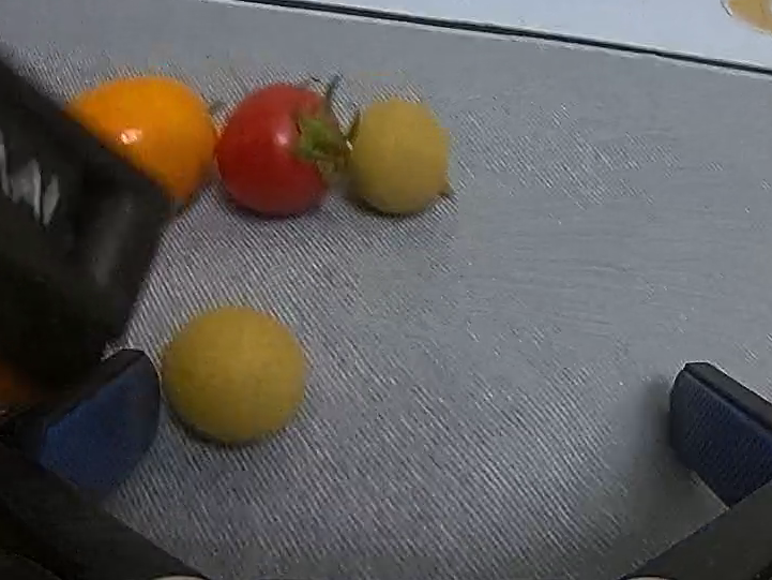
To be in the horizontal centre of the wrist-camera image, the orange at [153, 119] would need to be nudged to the right.
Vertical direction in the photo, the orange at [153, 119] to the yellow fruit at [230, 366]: down.
